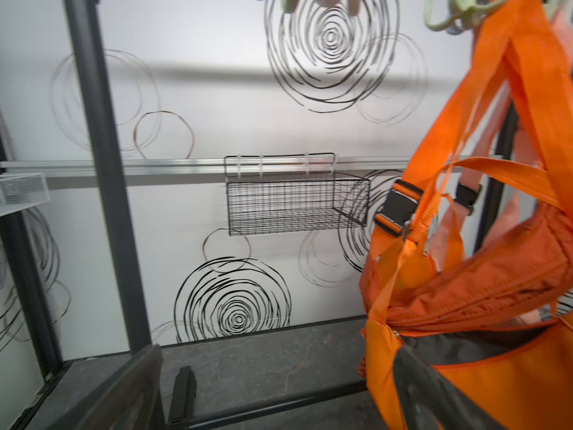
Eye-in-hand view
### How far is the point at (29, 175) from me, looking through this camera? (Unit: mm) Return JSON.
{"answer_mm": 416}

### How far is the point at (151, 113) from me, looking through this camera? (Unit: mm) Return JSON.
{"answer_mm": 501}

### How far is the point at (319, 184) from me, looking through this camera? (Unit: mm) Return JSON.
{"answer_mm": 608}

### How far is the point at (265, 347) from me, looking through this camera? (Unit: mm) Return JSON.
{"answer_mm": 587}

